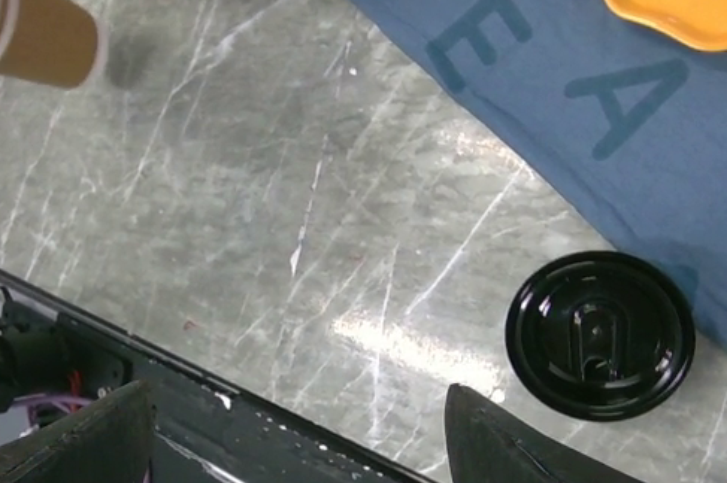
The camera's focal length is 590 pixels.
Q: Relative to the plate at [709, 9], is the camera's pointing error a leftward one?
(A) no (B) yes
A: (B)
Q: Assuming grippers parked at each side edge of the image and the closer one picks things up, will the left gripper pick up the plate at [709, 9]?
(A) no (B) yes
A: (A)
